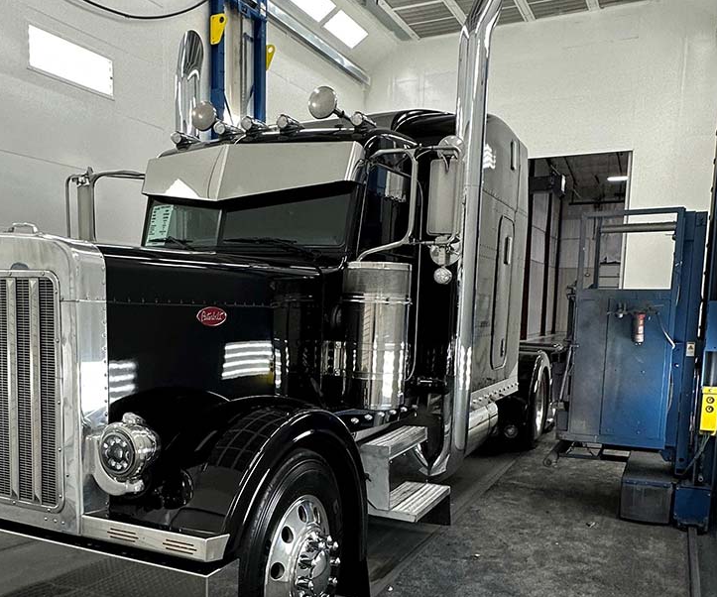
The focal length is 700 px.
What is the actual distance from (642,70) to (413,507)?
8.30 m

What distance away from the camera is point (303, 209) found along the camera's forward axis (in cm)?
340

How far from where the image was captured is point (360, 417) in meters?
3.23

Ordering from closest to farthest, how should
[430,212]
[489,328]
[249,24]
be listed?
[430,212] → [489,328] → [249,24]

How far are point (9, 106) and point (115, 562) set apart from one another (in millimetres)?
4310

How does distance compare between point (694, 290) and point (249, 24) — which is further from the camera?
point (249, 24)

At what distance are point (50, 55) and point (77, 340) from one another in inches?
171

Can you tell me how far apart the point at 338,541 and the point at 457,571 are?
1.12m

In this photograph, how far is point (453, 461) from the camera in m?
3.81

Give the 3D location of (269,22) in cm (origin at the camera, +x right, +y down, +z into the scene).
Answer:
(-106, -315, 835)

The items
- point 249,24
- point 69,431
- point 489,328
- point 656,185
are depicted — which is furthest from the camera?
point 656,185

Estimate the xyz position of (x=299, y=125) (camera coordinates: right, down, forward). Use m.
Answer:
(-0.30, -0.86, 3.61)

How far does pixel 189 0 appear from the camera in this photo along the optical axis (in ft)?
23.1

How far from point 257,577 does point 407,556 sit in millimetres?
1763

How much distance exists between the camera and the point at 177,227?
362cm

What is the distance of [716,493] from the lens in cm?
438

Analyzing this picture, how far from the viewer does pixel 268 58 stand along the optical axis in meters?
8.02

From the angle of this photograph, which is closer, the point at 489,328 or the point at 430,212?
the point at 430,212

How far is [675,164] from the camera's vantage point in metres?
9.56

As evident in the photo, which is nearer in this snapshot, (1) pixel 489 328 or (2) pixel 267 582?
(2) pixel 267 582

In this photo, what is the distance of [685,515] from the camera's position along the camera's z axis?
4378 mm

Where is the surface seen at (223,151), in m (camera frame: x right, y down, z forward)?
(-0.68, -0.73, 3.56)

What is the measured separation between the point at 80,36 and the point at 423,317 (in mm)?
3906
